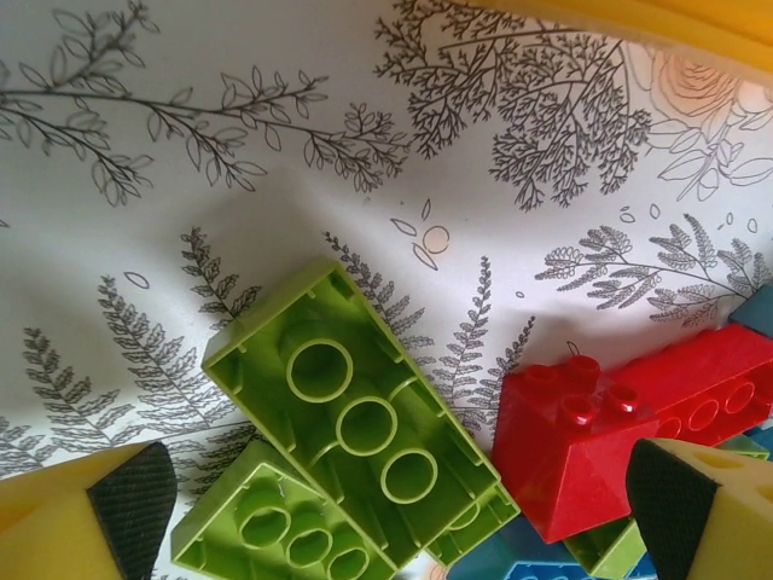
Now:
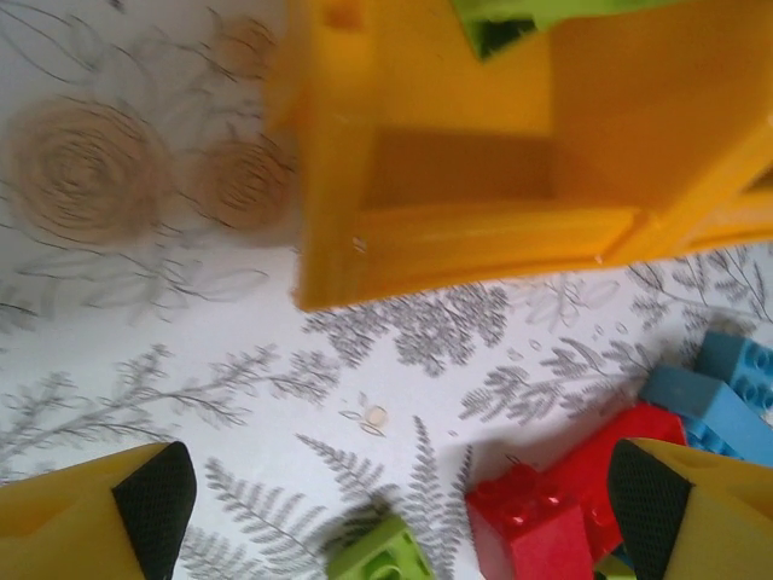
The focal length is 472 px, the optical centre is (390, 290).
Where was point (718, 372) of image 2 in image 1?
out of view
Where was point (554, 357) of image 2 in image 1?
[668, 235]
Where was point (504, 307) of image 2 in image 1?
[641, 143]
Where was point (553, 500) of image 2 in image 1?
[626, 407]
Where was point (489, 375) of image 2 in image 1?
[589, 232]
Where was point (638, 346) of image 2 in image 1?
[757, 256]
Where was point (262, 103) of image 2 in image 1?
out of view
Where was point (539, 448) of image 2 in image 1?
[605, 345]
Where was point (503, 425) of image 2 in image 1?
[578, 304]
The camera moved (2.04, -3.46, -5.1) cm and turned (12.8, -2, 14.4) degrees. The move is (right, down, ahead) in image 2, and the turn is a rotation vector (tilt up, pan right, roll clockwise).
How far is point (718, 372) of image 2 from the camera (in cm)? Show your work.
Same point in image 1: out of view, so can't triangulate
Depth by eye ≈ 22.2 cm
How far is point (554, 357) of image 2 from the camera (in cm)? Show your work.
Same point in image 1: (668, 235)
Lens distortion: small
Corrected for the turn = (668, 235) rotated by (-12.8, 2, -14.4) degrees = (676, 270)
Parallax in x = 676 - 554 = 122 px
Pixels from centre = 676 - 390 = 286 px
Depth = (focal length * move right - pixels from centre * move ahead) / parallax = (472 * 2.04 - 286 * (-5.1)) / 122 = (962.88 - (-1458.6)) / 122 = 2421.48 / 122 = 19.8 cm
